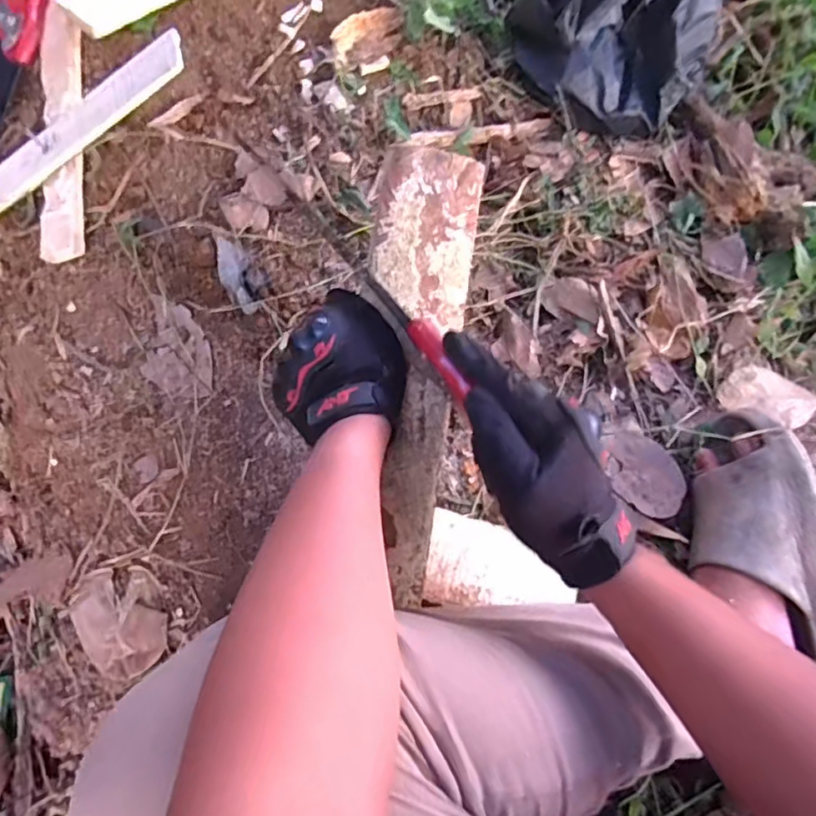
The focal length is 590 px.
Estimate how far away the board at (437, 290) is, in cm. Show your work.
Edges: (461, 156), (396, 605)
Physical size ≈ 37.5 cm
Apparent size = √((461 - 396)² + (605 - 156)²) = 454 px
Depth = focal length · physical size / apparent size = 590 · 37.5 / 454 = 48.7 cm
